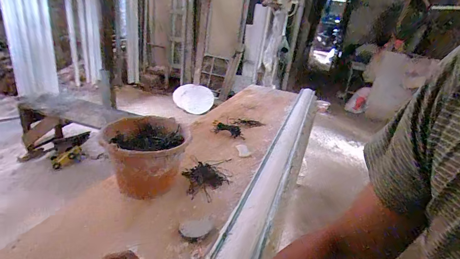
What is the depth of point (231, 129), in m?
1.33
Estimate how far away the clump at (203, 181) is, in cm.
96.6
